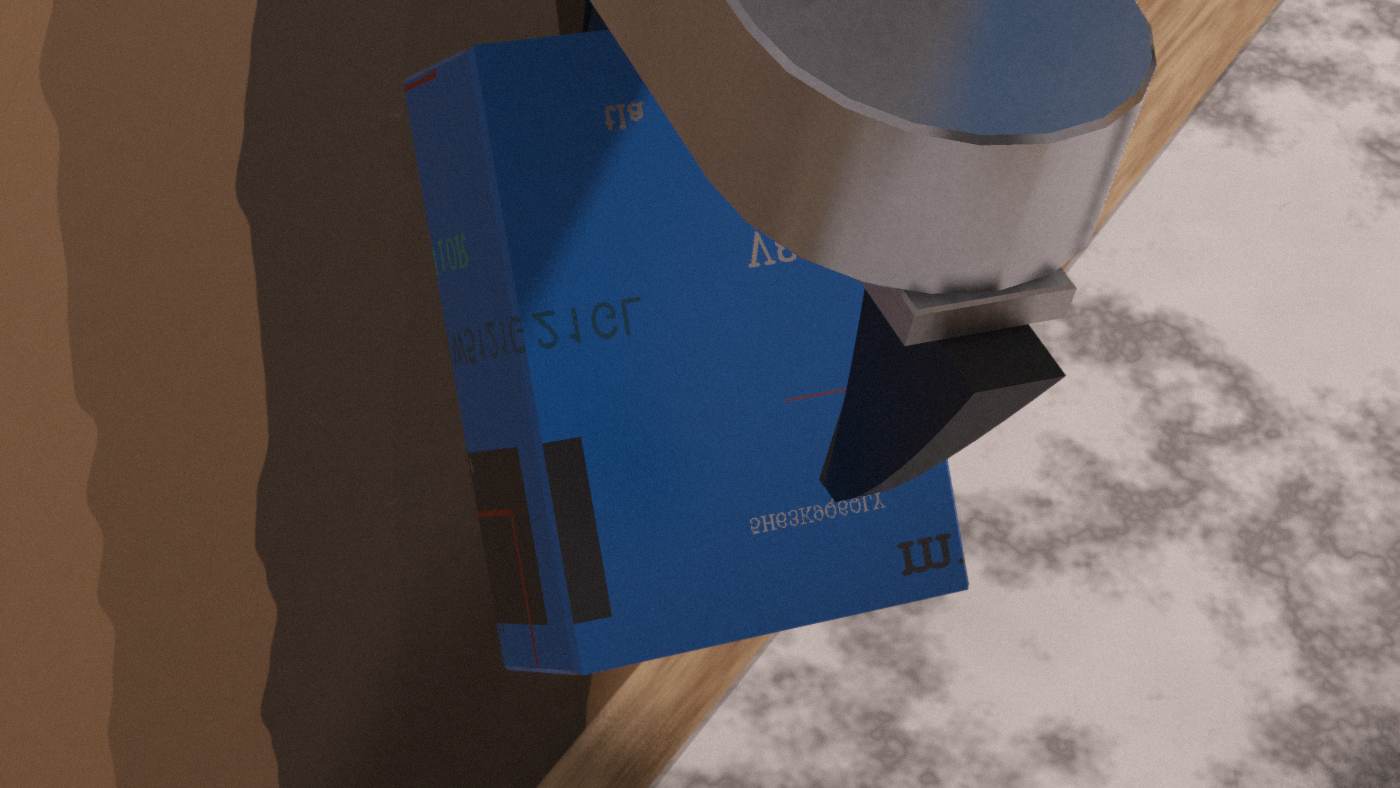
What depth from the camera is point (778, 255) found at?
42.0 centimetres

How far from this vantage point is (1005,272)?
0.346 m

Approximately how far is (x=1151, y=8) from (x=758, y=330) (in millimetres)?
2041

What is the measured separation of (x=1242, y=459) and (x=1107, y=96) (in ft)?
1.402

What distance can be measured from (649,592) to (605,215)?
0.055m

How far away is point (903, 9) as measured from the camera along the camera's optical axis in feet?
1.132

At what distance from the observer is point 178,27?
1022 millimetres

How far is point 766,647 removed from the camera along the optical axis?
27.37 inches

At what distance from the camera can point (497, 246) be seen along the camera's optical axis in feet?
1.323

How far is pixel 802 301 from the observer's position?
421mm

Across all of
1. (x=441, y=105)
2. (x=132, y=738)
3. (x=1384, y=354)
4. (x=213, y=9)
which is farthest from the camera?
(x=132, y=738)

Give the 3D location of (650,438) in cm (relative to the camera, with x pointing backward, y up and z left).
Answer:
(-41.0, -0.6, 0.7)

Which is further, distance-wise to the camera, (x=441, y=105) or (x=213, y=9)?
(x=213, y=9)

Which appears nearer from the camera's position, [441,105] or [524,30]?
[441,105]

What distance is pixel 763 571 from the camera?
1.365 ft

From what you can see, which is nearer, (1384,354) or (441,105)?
(441,105)

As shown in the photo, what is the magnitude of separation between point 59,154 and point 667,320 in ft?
2.047

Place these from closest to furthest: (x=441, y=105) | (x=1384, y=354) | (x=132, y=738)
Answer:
1. (x=441, y=105)
2. (x=1384, y=354)
3. (x=132, y=738)

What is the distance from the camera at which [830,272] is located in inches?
16.68

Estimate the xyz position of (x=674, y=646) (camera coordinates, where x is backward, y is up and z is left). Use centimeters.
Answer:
(-40.9, -3.7, 0.4)

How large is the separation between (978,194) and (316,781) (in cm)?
117.3

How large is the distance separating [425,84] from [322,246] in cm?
78.9

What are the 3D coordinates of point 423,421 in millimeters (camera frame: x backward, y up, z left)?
(-1375, -13, 135)
